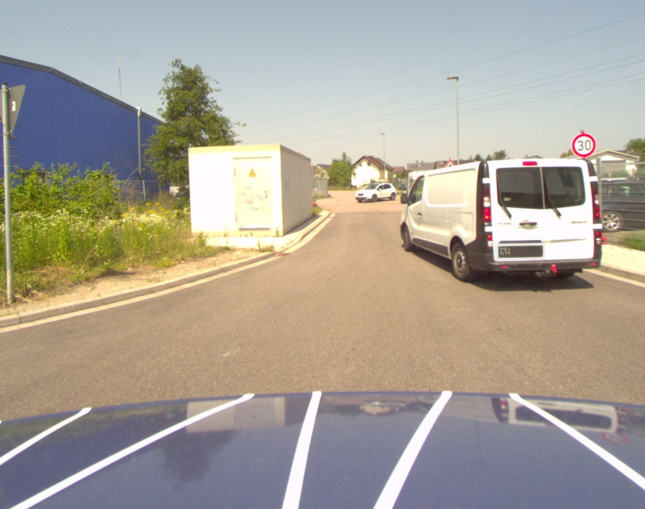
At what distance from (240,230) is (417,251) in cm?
586

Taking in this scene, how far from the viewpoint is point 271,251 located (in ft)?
32.9

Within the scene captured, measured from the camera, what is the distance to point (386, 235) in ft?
42.9

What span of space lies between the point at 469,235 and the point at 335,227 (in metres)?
10.7

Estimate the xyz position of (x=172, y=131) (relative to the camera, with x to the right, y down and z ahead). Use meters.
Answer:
(-9.20, -7.49, 22.47)

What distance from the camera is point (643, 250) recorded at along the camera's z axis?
27.1 ft

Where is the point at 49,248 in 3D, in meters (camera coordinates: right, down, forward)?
(-5.19, -0.14, 7.26)

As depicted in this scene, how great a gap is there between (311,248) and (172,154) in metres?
16.4

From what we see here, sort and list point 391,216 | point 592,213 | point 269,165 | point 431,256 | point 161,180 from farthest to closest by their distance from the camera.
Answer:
point 161,180, point 391,216, point 269,165, point 431,256, point 592,213

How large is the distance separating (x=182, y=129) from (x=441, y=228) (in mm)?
19830

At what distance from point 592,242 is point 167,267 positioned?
7.52 m

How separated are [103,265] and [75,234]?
831mm

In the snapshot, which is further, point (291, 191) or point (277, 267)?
point (291, 191)

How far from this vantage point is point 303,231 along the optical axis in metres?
14.3

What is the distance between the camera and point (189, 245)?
32.3 feet

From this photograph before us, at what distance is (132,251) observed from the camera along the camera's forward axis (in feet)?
28.0

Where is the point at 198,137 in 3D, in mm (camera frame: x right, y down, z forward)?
(-7691, -7239, 22850)

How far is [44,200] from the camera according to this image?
12.5 meters

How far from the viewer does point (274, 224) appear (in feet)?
39.3

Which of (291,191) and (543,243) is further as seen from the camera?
(291,191)

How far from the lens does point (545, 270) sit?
5.25 meters

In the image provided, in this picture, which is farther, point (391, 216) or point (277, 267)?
point (391, 216)

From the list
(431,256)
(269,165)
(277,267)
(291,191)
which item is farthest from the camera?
(291,191)
